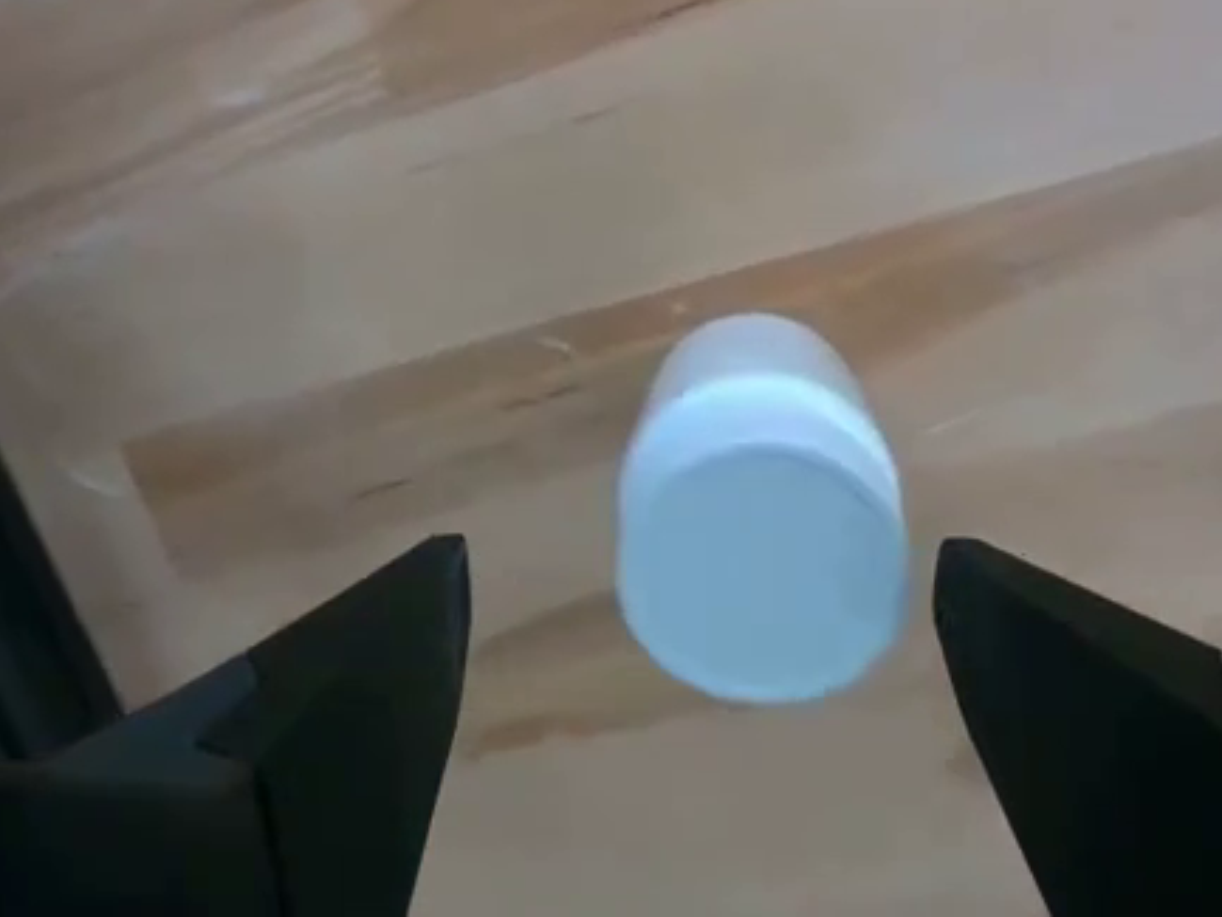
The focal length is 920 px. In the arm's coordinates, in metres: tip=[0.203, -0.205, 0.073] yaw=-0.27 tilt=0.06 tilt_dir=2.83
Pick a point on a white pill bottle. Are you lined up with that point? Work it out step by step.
White pill bottle: at (763, 548)
Spot straight below the gripper: (706, 555)
Error right in the image ≈ 0.007 m
Error up in the image ≈ 0.001 m
Image right, in the arm's axes = (cos(yaw), sin(yaw)) = (cos(-0.27), sin(-0.27)) = (0.964, -0.267)
Image up, in the arm's axes = (-sin(yaw), cos(yaw)) = (0.267, 0.964)
Move = error right × image right + error up × image up = 0.007 × (0.964, -0.267) + 0.001 × (0.267, 0.964) = (0.007, -0.001) m
Target = tip + move = (0.203, -0.205) + (0.007, -0.001) = (0.210, -0.206) m
Distance to move = √(0.007² + (-0.001)²) = 0.007 m
Lined up (within 0.02 m)? 0.007 < 0.02, so yes
